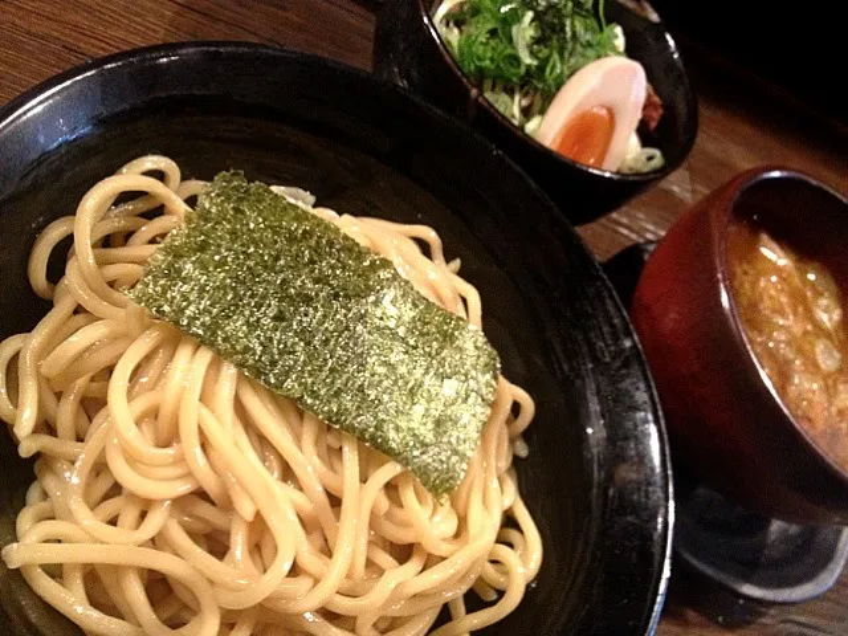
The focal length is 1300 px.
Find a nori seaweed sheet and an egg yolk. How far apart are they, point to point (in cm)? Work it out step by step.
Nori seaweed sheet: pixel (326, 327), depth ≈ 40.5 cm
Egg yolk: pixel (587, 137), depth ≈ 50.9 cm
Gap in the image plane ≈ 12.0 cm
Depth gap = 50.9 - 40.5 = 10.4 cm
Straight-line distance = √(gap in the image plane² + depth gap²) = √(12.0² + 10.4²) = 15.9 cm
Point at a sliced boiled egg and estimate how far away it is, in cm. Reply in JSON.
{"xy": [596, 113], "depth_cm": 50.9}
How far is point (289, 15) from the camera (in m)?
0.51
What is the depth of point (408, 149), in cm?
44.3
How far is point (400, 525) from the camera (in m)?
0.41
